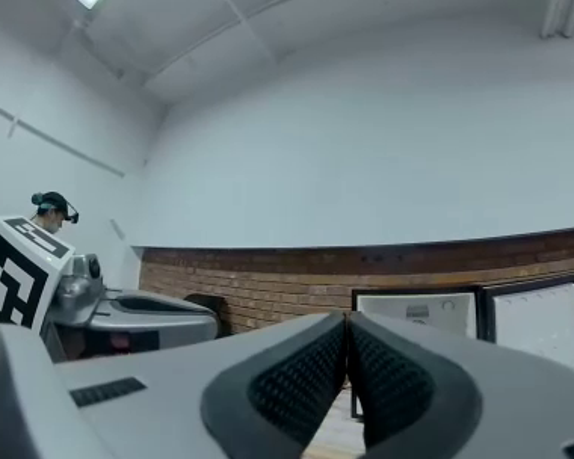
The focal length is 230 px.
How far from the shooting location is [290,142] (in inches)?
54.69

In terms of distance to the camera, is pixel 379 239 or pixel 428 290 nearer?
pixel 428 290

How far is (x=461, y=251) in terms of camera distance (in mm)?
868

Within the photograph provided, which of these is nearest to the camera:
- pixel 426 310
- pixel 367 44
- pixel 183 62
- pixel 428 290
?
pixel 428 290

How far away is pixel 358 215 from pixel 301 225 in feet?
1.053

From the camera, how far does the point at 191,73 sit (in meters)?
2.068

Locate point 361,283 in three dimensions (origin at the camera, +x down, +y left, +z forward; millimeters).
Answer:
(285, -376, 1129)

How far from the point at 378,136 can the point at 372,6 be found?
111.3 cm

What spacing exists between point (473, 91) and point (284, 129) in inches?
46.64

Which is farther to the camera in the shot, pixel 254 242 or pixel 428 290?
pixel 254 242

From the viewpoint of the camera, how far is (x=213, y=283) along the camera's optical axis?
1.729m

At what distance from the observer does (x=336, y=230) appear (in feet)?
3.638

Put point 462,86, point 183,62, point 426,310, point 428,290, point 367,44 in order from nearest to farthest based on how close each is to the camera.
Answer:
1. point 428,290
2. point 426,310
3. point 462,86
4. point 367,44
5. point 183,62

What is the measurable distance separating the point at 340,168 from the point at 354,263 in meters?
0.518

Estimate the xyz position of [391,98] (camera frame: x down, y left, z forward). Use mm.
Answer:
(-745, -571, 1063)

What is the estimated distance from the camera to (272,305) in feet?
4.629

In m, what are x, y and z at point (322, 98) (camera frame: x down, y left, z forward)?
(-0.854, -0.203, 1.332)

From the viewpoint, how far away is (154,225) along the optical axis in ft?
6.940

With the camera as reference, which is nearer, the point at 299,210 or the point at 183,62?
the point at 299,210

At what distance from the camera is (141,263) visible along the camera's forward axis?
2443 millimetres

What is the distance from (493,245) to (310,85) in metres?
1.522

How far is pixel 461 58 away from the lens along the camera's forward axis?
33.62 inches

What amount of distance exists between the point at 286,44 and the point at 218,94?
835mm
